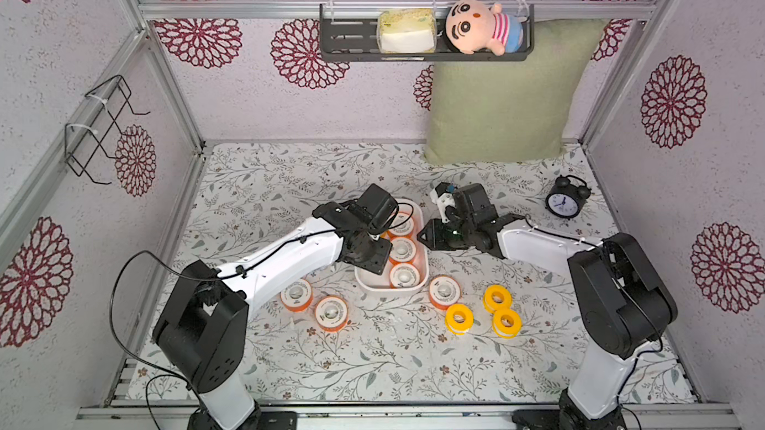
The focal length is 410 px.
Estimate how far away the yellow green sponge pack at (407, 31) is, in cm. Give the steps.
Real span ≈ 13.3 cm
Opposite edges: (377, 31), (437, 31)
Span in pixels = 437 − 377 = 60 px
Distance from the camera = focal length × real span / span in pixels = 410 × 13.3 / 60 = 90.9 cm
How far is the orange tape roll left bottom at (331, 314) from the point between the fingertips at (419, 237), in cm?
26.5
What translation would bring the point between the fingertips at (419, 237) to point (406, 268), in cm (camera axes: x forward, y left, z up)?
-1.8, 3.1, -7.0
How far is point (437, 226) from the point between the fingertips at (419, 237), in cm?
10.6
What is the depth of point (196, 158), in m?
1.267
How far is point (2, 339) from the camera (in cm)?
62.4
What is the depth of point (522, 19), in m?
0.911
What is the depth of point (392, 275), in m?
0.940
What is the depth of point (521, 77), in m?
0.977
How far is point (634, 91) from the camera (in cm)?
107.5
